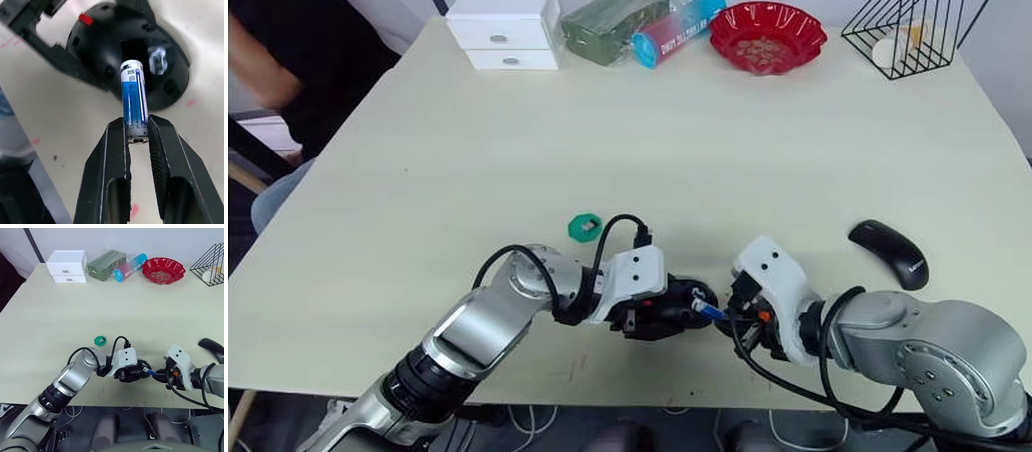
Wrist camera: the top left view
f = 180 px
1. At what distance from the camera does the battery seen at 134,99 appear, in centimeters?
Close to 10.0 cm.
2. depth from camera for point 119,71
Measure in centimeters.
12.9 cm.
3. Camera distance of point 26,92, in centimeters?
Close to 18.5 cm.
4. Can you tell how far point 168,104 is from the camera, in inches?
I'd say 5.3 in.
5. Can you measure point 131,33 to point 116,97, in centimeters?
4.9 cm
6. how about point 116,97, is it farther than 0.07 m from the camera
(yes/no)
yes
